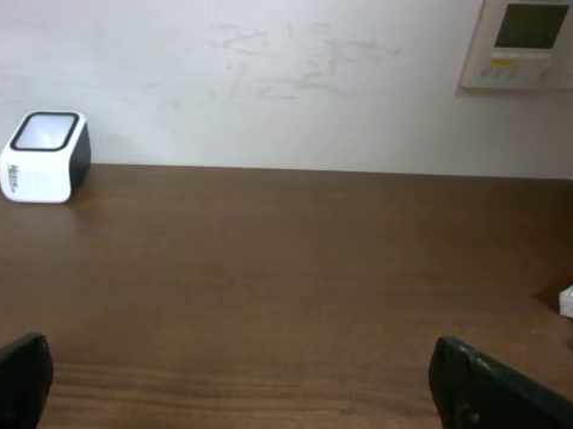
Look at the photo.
(1) gripper aperture needed for the white barcode scanner in centimeters? No need to be exact.
Solution: 12 cm
